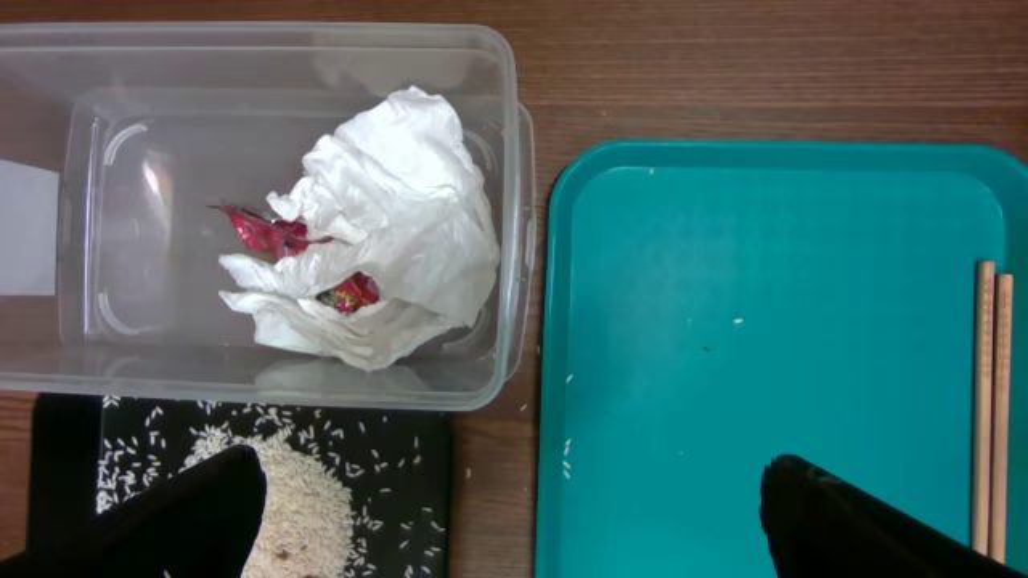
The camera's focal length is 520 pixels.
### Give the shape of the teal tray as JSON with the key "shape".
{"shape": "rounded rectangle"}

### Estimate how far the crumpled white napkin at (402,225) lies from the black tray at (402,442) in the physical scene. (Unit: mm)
About 143 mm.

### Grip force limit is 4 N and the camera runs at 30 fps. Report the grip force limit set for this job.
4 N

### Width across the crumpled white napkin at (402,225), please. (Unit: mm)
About 161 mm.

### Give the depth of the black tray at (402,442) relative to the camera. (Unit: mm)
About 347 mm.

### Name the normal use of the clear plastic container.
Storing food or small items

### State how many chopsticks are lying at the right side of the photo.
There are two chopsticks.

